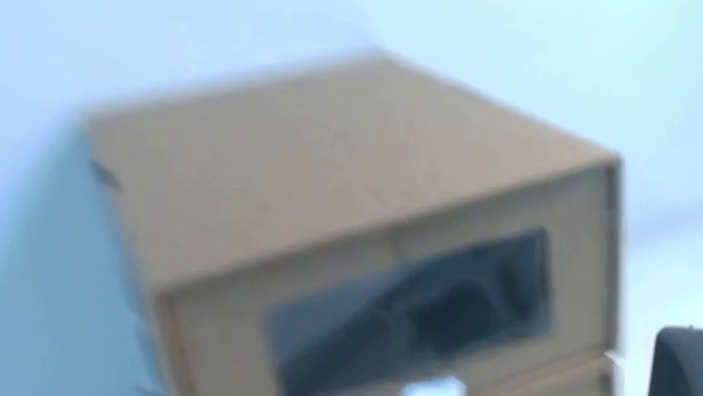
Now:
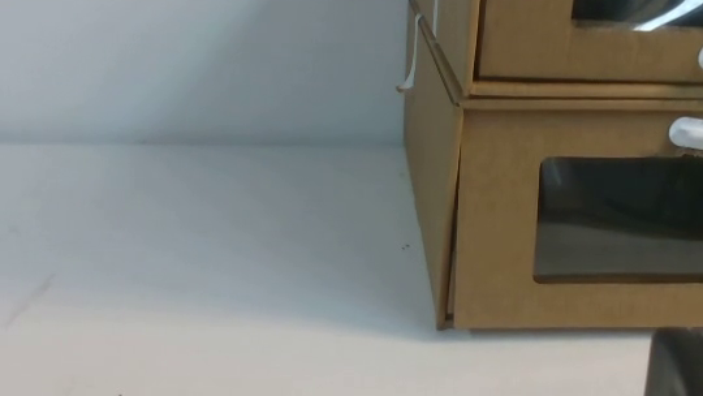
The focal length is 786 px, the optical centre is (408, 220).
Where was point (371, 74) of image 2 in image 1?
[120, 345]
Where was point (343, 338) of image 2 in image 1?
out of view
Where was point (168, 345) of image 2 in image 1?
out of view
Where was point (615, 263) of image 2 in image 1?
out of view
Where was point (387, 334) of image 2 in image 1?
out of view
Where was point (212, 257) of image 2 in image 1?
out of view
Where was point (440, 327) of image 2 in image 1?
out of view
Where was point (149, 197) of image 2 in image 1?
out of view
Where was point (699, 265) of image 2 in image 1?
out of view
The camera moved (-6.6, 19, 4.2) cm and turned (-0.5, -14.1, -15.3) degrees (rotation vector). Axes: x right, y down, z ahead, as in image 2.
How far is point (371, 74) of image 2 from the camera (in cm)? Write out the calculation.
Match in image 1: (120, 345)
Lens distortion: small
Corrected for the turn = (120, 345) rotated by (0.5, 14.1, 15.3) degrees = (303, 280)
Shift in y = 280 - 74 = 206 px
Pixels from centre = 280 - 220 = 60 px
Depth = (focal length * move down - pixels from centre * move ahead) / shift = (786 * 19 - 60 * 4.2) / 206 = (14934 - 252) / 206 = 14682 / 206 = 71.3 cm
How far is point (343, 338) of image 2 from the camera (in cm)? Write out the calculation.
Match in image 1: out of view, so can't triangulate
Estimated depth ≈ 45.9 cm
